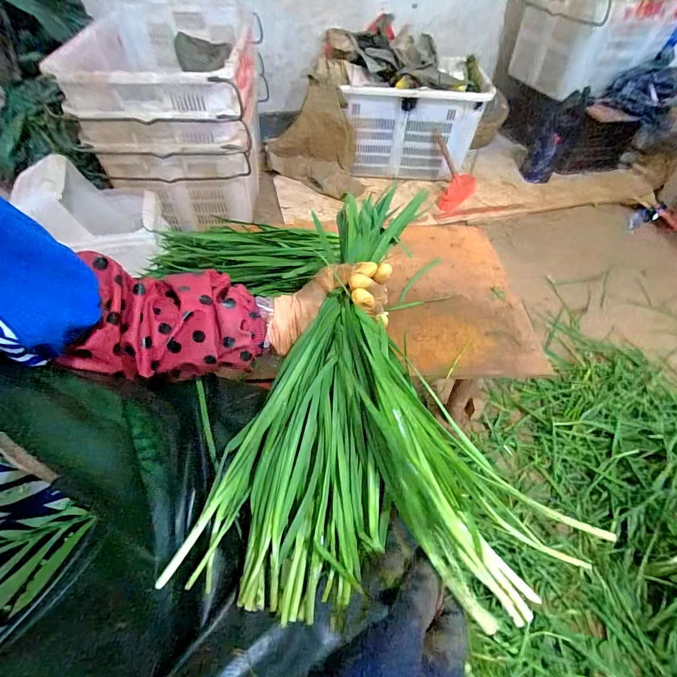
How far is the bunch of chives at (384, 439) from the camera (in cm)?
34.9
